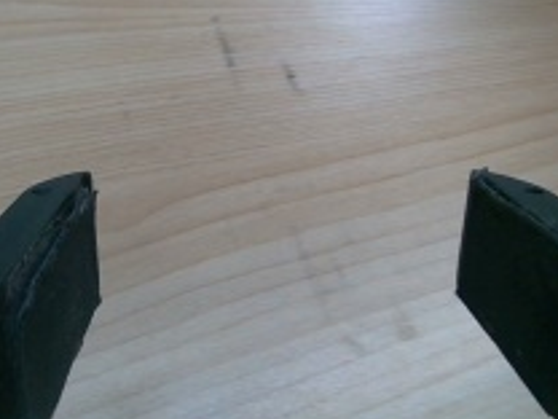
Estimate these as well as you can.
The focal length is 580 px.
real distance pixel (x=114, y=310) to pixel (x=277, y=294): 47 mm.
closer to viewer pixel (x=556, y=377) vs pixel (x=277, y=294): Pixel (x=556, y=377).
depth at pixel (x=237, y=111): 206 mm.
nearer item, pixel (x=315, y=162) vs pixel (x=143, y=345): Pixel (x=143, y=345).
